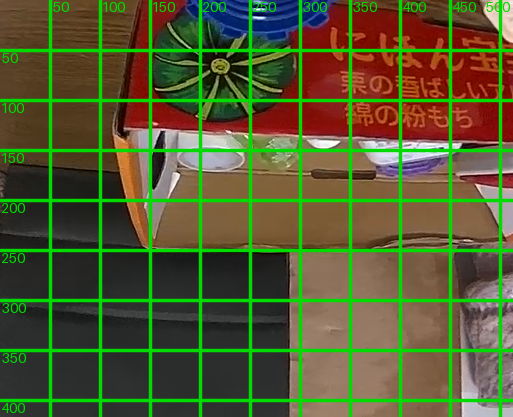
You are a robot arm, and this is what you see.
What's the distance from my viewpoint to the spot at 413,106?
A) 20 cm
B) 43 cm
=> A
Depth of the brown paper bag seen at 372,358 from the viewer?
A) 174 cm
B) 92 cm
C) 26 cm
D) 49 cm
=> D
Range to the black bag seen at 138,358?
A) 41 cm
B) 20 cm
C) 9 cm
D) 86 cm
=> A
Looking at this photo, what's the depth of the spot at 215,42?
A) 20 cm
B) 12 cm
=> A
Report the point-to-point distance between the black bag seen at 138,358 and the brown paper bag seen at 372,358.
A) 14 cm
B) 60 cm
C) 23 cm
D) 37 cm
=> C
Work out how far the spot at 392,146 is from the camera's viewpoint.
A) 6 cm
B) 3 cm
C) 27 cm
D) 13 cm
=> C
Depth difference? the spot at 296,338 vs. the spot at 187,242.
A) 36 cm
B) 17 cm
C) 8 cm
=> C
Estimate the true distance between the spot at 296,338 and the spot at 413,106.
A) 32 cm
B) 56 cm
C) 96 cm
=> A
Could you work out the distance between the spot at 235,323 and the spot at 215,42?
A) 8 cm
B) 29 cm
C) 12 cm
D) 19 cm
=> B
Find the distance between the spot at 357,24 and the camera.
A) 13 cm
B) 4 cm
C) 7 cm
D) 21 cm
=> D
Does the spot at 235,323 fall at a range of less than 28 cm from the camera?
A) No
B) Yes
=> A
